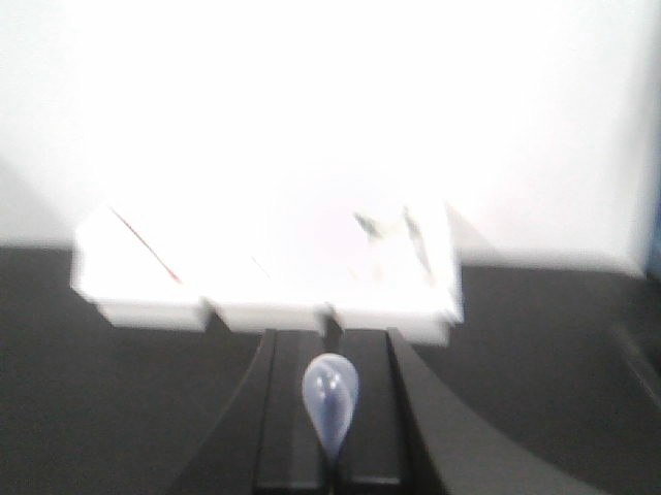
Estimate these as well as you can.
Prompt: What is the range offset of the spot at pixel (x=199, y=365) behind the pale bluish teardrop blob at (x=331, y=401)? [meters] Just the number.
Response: 0.502

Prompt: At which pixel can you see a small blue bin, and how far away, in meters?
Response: Small blue bin not found

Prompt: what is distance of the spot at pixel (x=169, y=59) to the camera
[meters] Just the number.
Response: 0.728

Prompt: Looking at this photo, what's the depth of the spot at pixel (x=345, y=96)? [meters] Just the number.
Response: 0.731

